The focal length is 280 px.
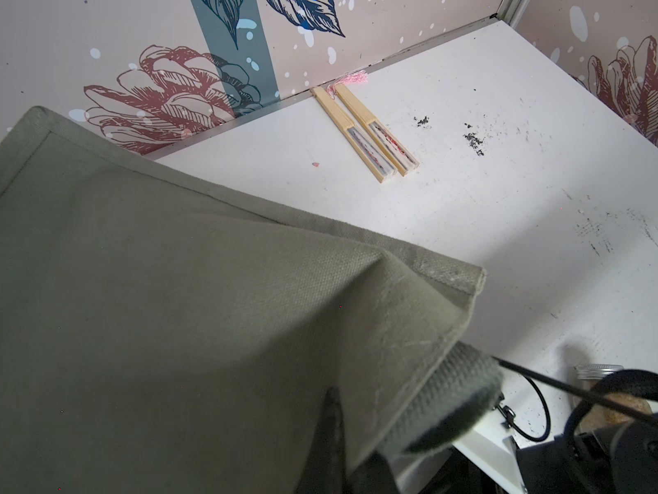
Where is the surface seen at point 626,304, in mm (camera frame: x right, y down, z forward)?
(398, 72, 350)

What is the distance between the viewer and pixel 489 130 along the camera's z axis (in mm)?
464

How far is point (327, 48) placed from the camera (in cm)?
48.7

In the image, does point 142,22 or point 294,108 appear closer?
point 142,22

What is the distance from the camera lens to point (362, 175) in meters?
0.426

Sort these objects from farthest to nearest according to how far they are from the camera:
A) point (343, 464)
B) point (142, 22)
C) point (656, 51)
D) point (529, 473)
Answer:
1. point (656, 51)
2. point (142, 22)
3. point (529, 473)
4. point (343, 464)

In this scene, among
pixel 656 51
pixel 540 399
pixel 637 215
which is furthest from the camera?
pixel 656 51

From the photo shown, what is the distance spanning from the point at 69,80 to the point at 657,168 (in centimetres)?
88.1

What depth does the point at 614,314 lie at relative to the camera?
345 mm

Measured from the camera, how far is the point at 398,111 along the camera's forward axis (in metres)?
0.478

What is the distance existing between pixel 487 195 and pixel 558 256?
125 mm

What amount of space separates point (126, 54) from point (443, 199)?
0.462m

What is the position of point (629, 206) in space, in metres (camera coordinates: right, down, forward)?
(0.472, -0.059, 0.408)

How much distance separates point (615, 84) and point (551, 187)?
31.1 centimetres

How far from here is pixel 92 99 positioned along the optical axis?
1.242 feet

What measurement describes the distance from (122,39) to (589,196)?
27.04 inches

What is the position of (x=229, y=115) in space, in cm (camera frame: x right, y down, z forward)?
(-17.2, -21.5, 48.9)

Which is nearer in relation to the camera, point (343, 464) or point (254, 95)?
point (343, 464)

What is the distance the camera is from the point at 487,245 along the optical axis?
0.383 meters

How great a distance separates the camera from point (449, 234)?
389mm

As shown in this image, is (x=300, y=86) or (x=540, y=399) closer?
(x=540, y=399)

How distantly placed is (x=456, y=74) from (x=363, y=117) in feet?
0.742

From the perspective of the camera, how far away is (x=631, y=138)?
461 millimetres
